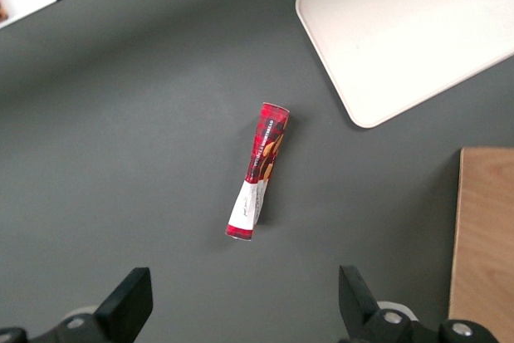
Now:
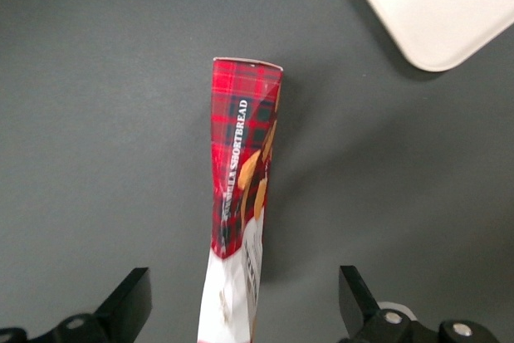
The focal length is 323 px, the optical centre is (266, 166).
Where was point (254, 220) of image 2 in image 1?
[263, 181]
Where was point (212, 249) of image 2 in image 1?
[245, 179]
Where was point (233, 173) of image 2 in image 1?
[262, 148]
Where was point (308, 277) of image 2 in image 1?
[284, 225]
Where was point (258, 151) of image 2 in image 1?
[274, 142]
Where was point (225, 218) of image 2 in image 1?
[255, 165]
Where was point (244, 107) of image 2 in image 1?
[271, 123]
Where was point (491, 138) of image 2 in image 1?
[391, 166]
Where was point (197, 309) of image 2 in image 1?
[219, 232]
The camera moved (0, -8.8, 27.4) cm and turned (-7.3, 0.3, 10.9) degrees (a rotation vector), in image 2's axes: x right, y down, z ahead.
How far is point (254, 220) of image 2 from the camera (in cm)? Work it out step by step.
In image 1: (263, 181)
Lens distortion: small
With the camera's turn undone = (263, 181) rotated by (7.3, -0.3, -10.9) degrees = (260, 140)
Parallax in y = 140 − 220 = -80 px
Pixels from centre = 140 − 166 = -26 px
Depth = (focal length × move down − pixels from centre × move ahead) ÷ parallax = (323 × (-8.8) − (-26) × 27.4) ÷ (-80) = (-2842.4 − (-712.4)) ÷ (-80) = -2130 ÷ (-80) = 26.6 cm
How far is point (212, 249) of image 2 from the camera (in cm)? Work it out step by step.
In image 1: (245, 179)
Lens distortion: small
With the camera's turn undone = (245, 179) rotated by (7.3, -0.3, -10.9) degrees = (242, 142)
Parallax in y = 142 − 249 = -107 px
Pixels from centre = 142 − 166 = -24 px
Depth = (focal length × move down − pixels from centre × move ahead) ÷ parallax = (323 × (-8.8) − (-24) × 27.4) ÷ (-107) = (-2842.4 − (-657.6)) ÷ (-107) = -2184.8 ÷ (-107) = 20.4 cm
